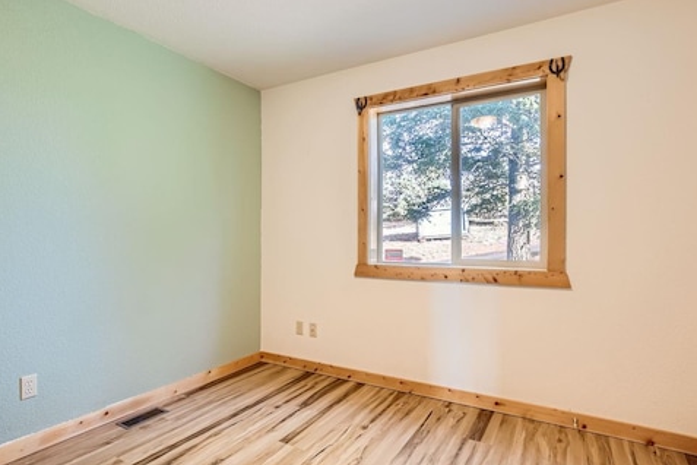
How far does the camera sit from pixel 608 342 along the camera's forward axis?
2189 millimetres

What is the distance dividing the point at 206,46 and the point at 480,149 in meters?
2.01

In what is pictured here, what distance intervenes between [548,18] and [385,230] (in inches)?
66.4

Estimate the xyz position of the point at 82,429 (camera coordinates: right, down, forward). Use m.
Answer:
(-1.54, 1.13, 2.03)

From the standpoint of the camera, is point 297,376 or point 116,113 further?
point 297,376

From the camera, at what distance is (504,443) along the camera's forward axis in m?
2.06

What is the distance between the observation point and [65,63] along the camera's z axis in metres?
2.00

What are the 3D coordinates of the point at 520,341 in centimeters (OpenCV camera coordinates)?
(106, 68, 239)

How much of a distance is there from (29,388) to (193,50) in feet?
7.57

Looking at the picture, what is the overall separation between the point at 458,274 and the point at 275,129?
6.51 ft

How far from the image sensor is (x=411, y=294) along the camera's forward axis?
273 cm

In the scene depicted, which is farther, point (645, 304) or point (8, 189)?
point (645, 304)

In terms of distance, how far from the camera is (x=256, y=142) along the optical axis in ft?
11.0

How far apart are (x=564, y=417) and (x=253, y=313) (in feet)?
7.80

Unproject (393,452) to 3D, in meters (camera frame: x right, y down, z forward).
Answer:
(0.23, 1.15, 1.95)

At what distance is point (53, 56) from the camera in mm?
1953

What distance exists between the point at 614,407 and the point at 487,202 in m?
1.36

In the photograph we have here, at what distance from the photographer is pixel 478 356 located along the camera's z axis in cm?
250

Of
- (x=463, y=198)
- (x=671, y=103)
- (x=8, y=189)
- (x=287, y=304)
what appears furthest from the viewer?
(x=287, y=304)

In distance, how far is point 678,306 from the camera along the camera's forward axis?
6.73ft

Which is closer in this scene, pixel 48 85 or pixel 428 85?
pixel 48 85

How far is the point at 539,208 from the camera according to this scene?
2.45m

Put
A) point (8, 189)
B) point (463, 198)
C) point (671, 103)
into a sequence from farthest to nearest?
point (463, 198), point (671, 103), point (8, 189)
